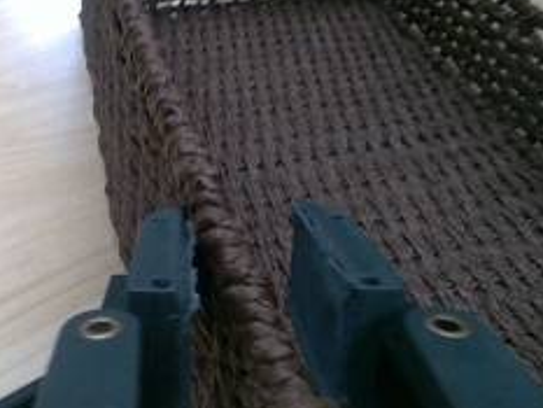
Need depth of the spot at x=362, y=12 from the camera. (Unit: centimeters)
43.1
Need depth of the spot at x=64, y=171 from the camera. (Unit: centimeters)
26.5
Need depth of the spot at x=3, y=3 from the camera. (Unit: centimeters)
38.1
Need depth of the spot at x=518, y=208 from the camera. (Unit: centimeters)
30.9
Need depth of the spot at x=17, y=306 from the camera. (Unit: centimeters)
20.3
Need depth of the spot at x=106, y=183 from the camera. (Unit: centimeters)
26.2
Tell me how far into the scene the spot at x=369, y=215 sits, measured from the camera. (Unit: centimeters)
28.0
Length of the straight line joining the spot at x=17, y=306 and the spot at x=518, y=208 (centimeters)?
27.1
